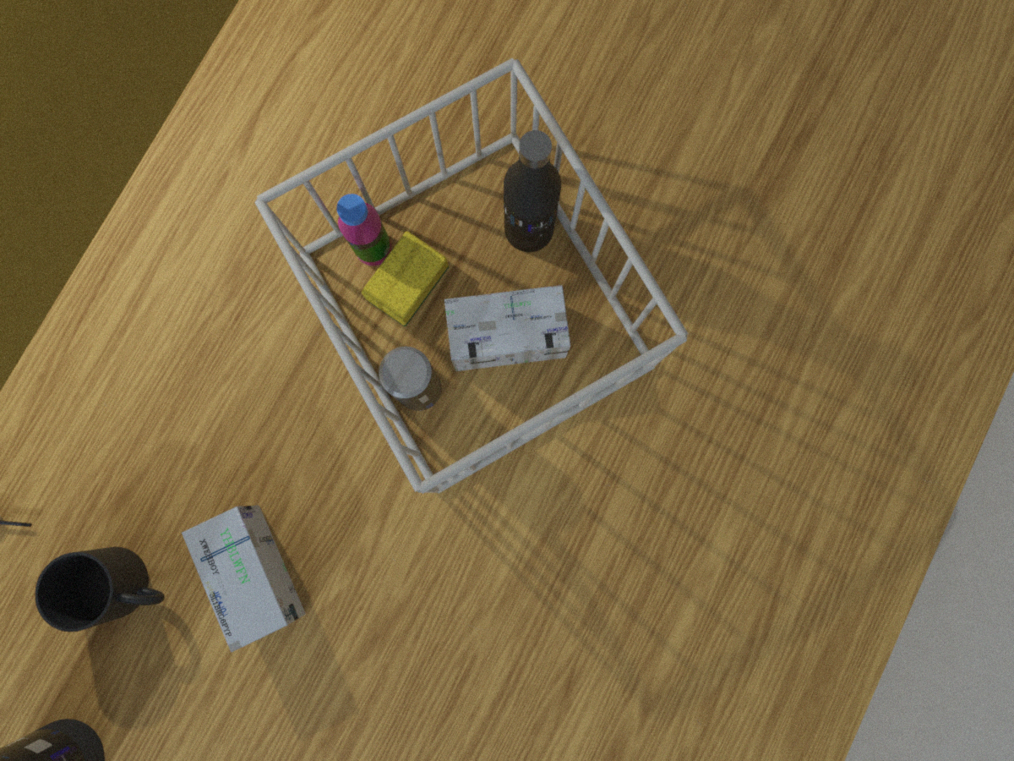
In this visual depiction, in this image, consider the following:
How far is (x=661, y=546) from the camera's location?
906 mm

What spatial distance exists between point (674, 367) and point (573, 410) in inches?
5.20

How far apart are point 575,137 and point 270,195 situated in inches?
15.35

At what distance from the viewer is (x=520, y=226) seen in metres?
0.87

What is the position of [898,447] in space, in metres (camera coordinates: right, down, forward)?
(0.454, 0.078, 0.921)

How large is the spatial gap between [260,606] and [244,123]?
0.58m

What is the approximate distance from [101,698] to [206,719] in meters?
0.12

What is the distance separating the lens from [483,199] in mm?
964

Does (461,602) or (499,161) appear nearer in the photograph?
(461,602)

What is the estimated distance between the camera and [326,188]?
0.97 meters

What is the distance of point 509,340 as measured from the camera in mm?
860

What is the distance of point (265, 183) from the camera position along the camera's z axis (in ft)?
3.17

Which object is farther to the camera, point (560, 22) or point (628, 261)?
point (560, 22)

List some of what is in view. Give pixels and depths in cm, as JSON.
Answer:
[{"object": "sponge", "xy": [406, 278], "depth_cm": 91.3}, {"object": "bottle", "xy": [363, 230], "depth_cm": 84.6}]

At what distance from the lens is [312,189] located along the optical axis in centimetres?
81.2

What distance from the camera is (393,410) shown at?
917 millimetres

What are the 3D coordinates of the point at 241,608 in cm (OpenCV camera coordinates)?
(-27.5, 23.6, 82.4)

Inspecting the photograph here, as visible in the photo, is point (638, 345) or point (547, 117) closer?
point (547, 117)
